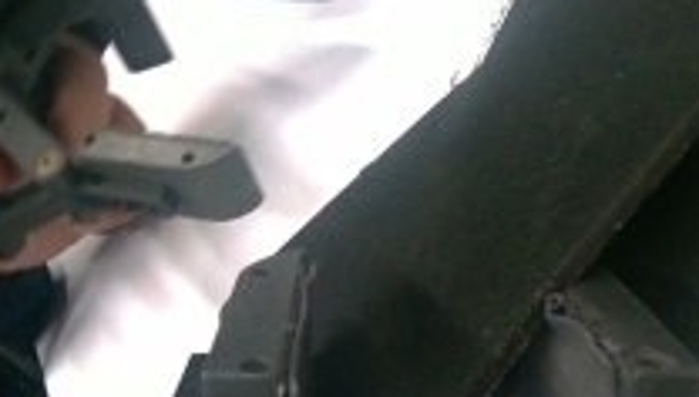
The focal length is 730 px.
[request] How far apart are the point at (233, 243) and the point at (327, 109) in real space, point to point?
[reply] approximately 5.2 centimetres
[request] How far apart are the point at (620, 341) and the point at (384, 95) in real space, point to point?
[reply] approximately 13.9 centimetres
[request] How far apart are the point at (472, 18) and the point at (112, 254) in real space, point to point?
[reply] approximately 18.9 centimetres
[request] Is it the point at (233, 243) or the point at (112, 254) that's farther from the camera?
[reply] the point at (112, 254)
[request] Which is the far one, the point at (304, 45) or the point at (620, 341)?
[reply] the point at (304, 45)
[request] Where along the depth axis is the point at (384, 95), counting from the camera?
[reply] approximately 20.4 centimetres
